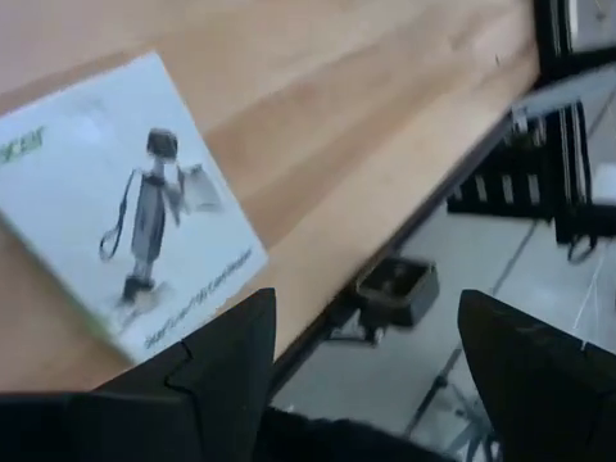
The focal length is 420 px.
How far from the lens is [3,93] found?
0.580 feet

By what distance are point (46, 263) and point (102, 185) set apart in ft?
0.13

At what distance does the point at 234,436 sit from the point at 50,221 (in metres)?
0.15

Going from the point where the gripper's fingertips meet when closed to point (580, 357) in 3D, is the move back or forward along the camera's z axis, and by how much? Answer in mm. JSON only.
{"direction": "back", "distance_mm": 43}

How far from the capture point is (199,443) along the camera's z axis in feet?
0.20

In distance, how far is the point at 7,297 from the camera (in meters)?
0.18

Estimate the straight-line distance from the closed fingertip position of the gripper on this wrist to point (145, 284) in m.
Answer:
0.14

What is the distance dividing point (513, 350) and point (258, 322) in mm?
51

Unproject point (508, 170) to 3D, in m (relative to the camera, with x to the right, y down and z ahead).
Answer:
(0.324, -0.098, 0.651)

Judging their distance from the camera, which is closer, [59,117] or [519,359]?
[519,359]

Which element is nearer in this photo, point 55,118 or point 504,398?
point 504,398

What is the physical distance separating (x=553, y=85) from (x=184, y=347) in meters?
0.57

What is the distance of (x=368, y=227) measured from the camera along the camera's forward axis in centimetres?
33.8

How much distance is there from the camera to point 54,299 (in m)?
0.20

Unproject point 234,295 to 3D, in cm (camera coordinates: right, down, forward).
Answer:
(-4.4, 3.9, 25.1)

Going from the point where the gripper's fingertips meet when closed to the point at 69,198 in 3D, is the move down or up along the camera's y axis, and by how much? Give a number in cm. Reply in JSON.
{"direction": "up", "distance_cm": 3.4}

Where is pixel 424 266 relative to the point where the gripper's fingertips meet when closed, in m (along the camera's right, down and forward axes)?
(0.070, 0.006, 0.195)

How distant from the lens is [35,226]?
177 millimetres

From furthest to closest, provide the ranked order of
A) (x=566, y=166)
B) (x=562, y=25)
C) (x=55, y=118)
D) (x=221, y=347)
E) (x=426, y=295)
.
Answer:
(x=566, y=166), (x=562, y=25), (x=426, y=295), (x=55, y=118), (x=221, y=347)

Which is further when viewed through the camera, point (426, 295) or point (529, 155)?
point (529, 155)

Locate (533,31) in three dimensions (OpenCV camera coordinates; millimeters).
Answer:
(289, -256, 515)

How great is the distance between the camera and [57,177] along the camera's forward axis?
181 millimetres

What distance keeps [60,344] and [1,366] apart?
0.074ft

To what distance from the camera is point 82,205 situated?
0.19 metres

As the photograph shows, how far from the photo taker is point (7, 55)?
17.6 centimetres

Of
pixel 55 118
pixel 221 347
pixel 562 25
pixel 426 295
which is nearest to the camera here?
pixel 221 347

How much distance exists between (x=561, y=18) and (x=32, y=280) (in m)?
0.57
